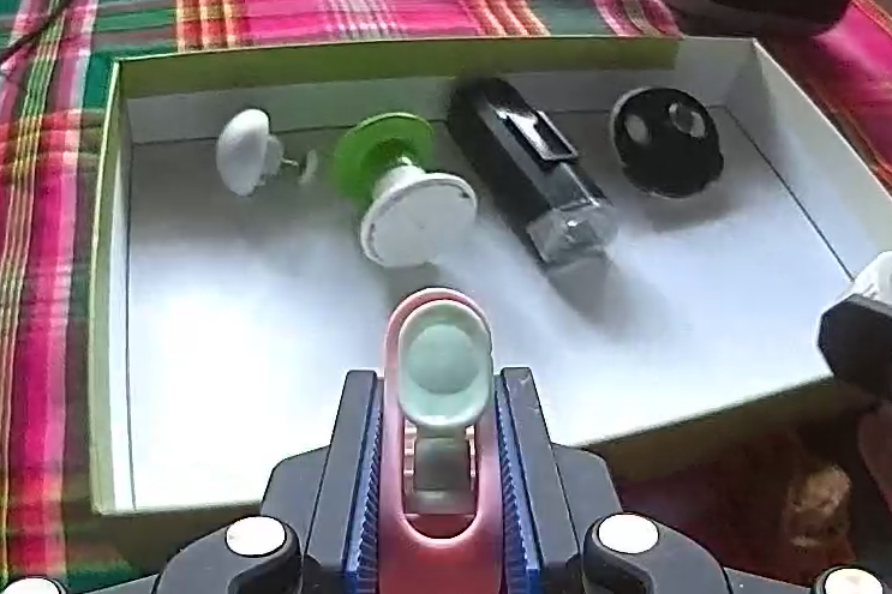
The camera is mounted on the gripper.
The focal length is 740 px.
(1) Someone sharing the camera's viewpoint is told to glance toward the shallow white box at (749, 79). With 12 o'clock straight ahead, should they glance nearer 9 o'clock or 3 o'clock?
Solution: 3 o'clock
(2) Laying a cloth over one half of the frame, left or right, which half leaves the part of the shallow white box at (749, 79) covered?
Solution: right
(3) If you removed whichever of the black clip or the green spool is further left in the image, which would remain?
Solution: the black clip
